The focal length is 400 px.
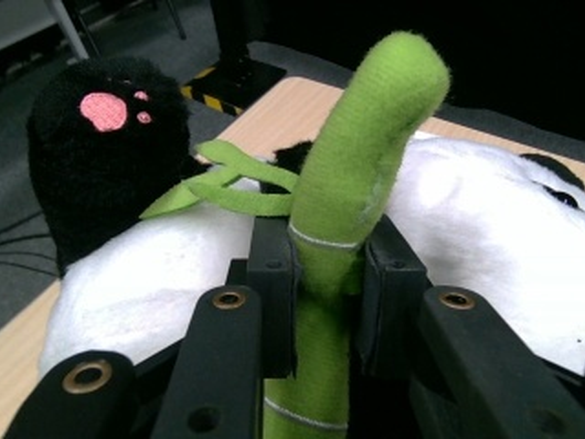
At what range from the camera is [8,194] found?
1.395m

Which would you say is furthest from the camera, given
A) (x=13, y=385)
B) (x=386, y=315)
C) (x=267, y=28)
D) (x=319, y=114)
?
(x=267, y=28)

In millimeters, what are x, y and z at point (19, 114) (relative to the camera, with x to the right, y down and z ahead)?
(-1212, -466, 1714)

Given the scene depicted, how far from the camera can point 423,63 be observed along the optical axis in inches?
2.67

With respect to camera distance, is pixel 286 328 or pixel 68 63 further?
pixel 68 63

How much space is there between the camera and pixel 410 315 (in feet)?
0.255

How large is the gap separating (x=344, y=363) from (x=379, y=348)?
0.016 metres

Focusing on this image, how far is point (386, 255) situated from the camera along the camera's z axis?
0.081 metres

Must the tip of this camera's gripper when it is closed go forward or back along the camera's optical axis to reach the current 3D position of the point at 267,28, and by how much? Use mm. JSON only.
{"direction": "forward", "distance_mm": 1482}

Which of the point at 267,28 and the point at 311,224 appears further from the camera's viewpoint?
the point at 267,28

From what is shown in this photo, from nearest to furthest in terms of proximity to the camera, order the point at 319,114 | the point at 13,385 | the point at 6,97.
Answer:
1. the point at 13,385
2. the point at 319,114
3. the point at 6,97

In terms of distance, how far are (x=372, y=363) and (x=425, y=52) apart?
0.060 metres

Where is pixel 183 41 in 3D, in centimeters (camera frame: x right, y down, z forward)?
(-56.8, -93.2, 204.6)

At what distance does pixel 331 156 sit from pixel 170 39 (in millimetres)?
2293

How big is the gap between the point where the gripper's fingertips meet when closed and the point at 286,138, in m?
0.411

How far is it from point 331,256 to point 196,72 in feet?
6.386

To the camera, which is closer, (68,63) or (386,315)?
(386,315)

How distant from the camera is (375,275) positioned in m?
0.079

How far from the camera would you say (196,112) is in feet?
5.427

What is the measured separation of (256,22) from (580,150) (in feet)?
3.980

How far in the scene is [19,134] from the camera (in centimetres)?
161.7

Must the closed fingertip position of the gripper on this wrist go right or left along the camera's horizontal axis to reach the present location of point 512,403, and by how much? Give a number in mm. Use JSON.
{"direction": "right", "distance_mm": 20}

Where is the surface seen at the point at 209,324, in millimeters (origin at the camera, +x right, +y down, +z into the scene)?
(-14, 17, 65)

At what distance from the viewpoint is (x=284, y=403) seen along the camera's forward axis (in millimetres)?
94

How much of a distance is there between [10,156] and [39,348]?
152.1 cm

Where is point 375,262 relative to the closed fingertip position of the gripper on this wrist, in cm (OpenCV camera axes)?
(0.9, 0.2, -3.2)

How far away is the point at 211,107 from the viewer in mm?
1666
